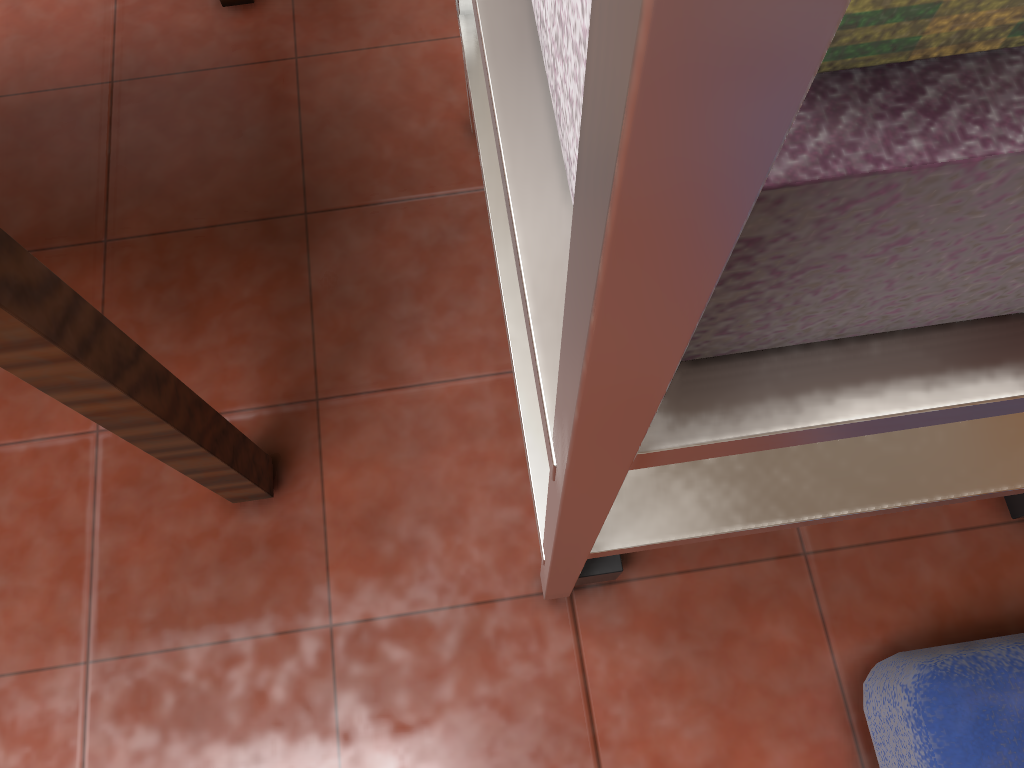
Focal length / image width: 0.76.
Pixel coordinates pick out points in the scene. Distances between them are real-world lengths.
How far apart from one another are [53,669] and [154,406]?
53.0cm

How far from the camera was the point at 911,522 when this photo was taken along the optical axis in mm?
1103

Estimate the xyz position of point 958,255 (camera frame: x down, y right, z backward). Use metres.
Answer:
(-0.064, 0.221, -0.390)

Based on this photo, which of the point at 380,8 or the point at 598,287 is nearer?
the point at 598,287

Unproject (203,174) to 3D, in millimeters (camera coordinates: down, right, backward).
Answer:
(-354, -522, -1333)

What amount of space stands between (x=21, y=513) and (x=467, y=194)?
2.708ft

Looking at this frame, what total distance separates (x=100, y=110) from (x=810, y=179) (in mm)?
1423

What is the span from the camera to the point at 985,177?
12.73 inches

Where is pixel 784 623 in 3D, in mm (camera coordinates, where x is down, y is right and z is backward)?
(322, 366, -1059)

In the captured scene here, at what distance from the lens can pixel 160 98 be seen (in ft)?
4.57

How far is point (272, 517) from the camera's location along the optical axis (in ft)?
3.69

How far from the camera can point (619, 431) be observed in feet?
1.15

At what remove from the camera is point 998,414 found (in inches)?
19.89

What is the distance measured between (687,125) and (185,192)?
1332 millimetres

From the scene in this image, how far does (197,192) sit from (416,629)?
0.81 metres

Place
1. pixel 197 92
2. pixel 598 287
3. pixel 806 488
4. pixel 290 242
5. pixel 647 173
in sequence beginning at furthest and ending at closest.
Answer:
pixel 197 92, pixel 290 242, pixel 806 488, pixel 598 287, pixel 647 173

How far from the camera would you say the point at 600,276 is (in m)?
0.21

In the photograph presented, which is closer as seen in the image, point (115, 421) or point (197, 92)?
point (115, 421)

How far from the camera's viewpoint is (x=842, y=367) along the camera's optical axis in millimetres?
483

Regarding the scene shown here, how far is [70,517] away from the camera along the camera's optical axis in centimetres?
113.2

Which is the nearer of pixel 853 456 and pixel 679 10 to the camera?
pixel 679 10

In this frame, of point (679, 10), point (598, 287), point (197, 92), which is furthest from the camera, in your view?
point (197, 92)

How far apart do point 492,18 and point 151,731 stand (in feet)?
3.17
